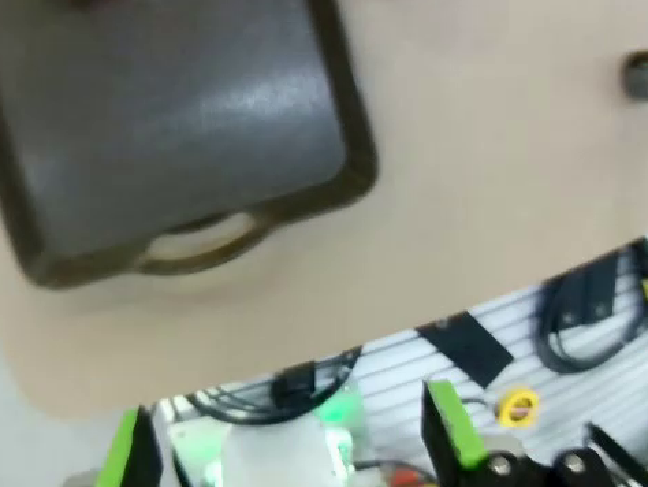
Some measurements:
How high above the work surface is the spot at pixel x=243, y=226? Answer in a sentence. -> Relative to the work surface, the height of the spot at pixel x=243, y=226 is 0.000 meters.
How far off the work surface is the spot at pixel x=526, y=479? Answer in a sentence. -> Relative to the work surface, the height of the spot at pixel x=526, y=479 is 0.301 meters.
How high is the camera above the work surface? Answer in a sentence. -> The lens's height over the work surface is 0.375 meters.
